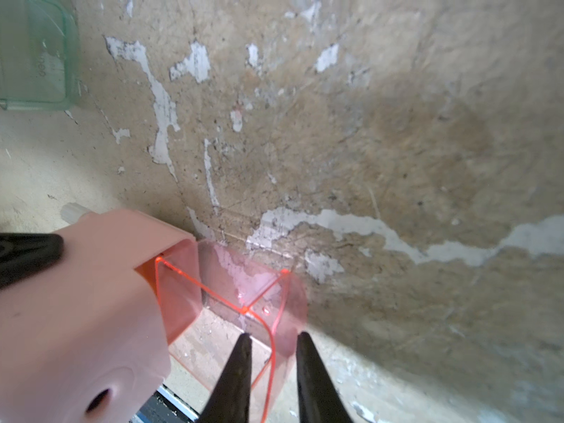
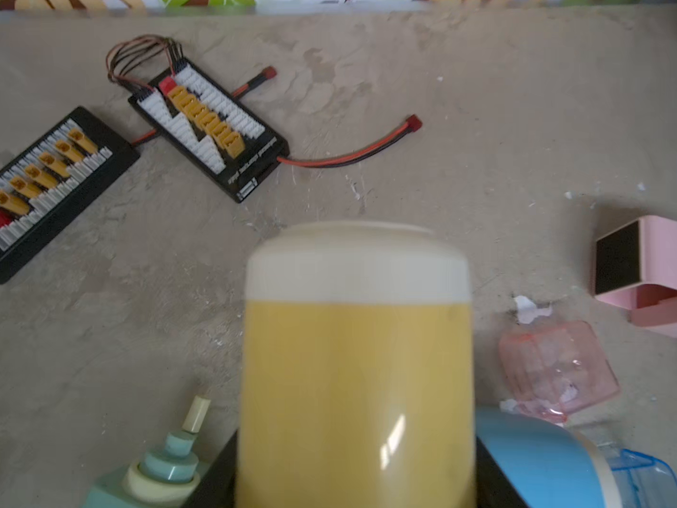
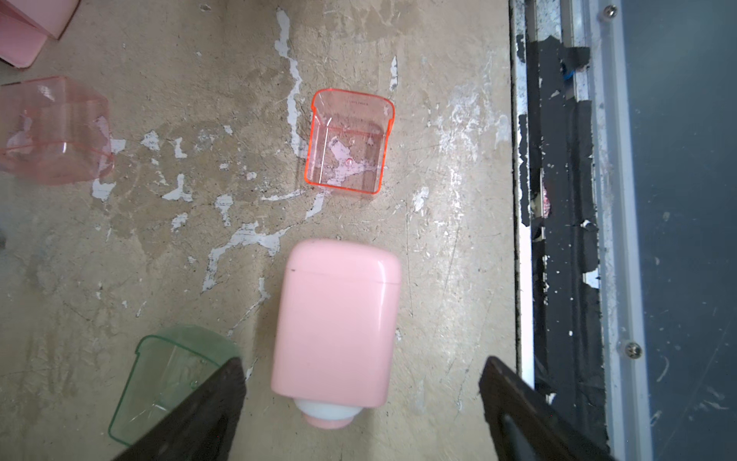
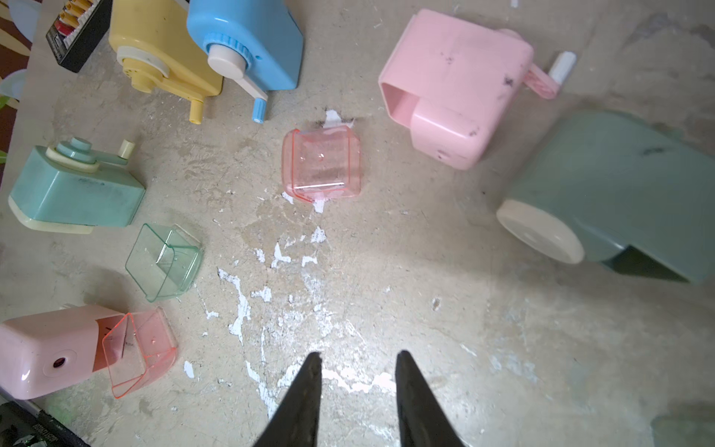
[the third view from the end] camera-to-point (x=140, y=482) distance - 16.3 cm.
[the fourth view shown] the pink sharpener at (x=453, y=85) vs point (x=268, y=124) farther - Point (x=268, y=124).
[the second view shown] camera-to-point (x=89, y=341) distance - 25.8 cm.
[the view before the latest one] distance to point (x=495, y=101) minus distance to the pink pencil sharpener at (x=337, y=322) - 9.7 cm.
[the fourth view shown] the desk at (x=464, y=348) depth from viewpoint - 18.4 cm.
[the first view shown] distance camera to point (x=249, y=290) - 11.9 cm.
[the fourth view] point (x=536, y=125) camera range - 18.2 cm.
